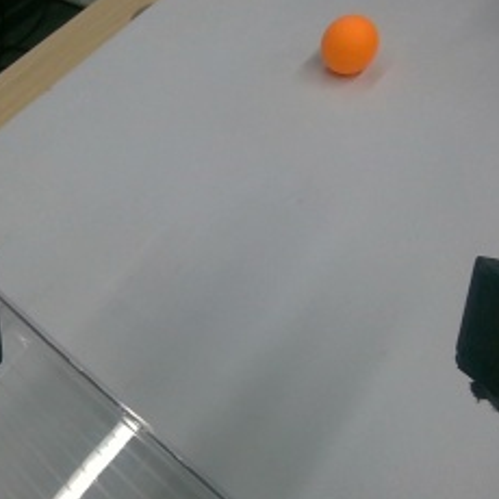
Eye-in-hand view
The tray at pixel 40,413 doesn't move. Which way, right or left, does the ball at pixel 350,44 need to travel in the image to reach it? Answer: left
Would a finger opening of 1.7 centimetres be wide enough for the ball at pixel 350,44? Reply YES or NO. Answer: NO
Picture-wise, does getting the tray at pixel 40,413 to the ball at pixel 350,44 require moving it down or up? Answer: up
